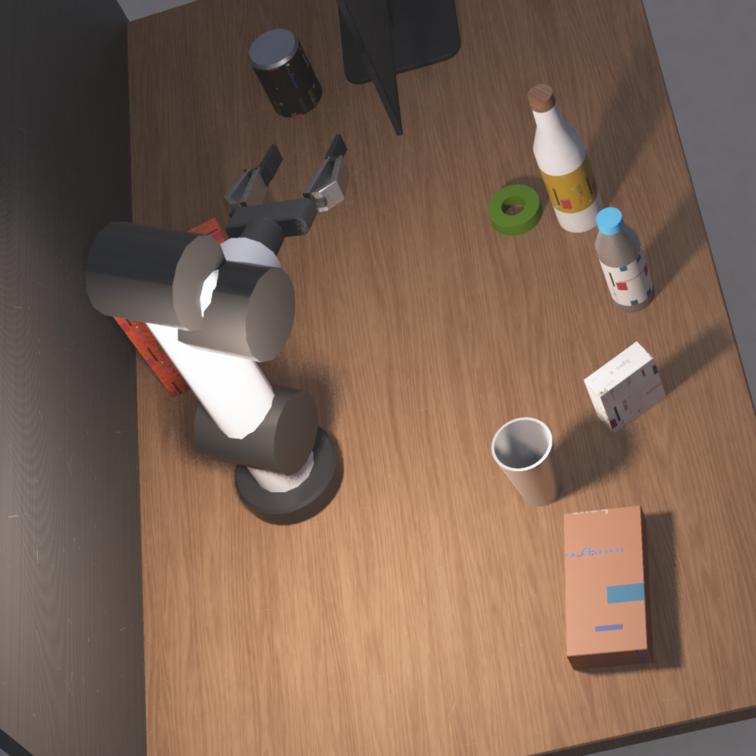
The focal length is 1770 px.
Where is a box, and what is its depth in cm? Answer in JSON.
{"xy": [607, 588], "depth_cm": 192.0}
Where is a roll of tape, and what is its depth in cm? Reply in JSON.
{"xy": [518, 220], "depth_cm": 225.8}
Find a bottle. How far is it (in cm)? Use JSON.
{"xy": [563, 164], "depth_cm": 213.4}
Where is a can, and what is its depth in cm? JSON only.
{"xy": [285, 72], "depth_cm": 242.8}
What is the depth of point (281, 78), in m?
2.434
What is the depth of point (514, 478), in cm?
198.4
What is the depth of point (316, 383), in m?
2.238
